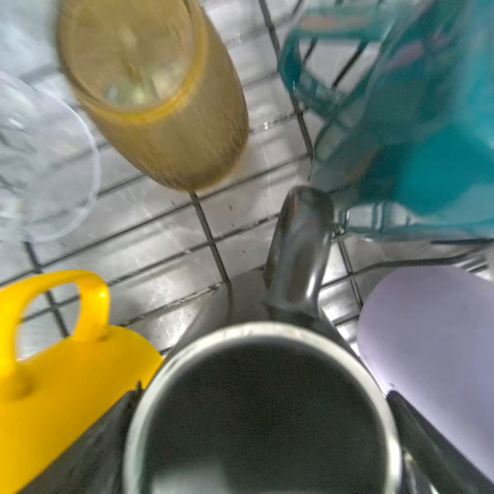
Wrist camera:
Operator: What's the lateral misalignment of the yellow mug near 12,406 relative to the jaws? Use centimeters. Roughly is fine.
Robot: 9 left
